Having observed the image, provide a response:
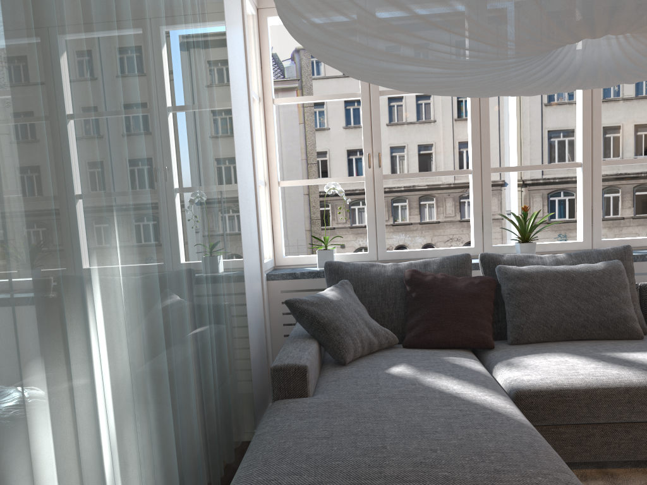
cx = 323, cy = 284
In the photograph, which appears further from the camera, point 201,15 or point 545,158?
point 545,158

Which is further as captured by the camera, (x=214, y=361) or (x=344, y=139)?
(x=344, y=139)

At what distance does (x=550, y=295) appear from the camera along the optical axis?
2841 millimetres

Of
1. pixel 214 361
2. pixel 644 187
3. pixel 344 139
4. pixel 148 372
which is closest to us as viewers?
pixel 148 372

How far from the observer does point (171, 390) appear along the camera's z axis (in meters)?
1.69

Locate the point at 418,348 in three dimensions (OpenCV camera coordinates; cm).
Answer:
(48, 33, 283)

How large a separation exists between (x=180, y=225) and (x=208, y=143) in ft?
1.78

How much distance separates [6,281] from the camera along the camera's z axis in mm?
939

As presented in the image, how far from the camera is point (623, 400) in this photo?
2.18 meters

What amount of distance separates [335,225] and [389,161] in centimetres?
884

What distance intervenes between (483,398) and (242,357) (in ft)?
3.80

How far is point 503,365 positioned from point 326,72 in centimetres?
6066

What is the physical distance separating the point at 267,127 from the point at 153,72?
2.01 m

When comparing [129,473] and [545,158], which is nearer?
[129,473]

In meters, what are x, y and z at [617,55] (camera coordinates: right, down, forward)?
(0.72, -0.56, 1.36)

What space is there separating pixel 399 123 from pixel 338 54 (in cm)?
5878

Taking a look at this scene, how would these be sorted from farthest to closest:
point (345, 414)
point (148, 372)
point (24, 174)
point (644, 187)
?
point (644, 187) → point (345, 414) → point (148, 372) → point (24, 174)

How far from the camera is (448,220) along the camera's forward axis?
56486 millimetres

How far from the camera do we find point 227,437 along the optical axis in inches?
91.5

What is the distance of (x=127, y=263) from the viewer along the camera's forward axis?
1422 mm

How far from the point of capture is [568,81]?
149cm

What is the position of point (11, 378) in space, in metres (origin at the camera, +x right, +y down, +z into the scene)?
(-0.52, 0.16, 0.94)

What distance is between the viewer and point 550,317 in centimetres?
280
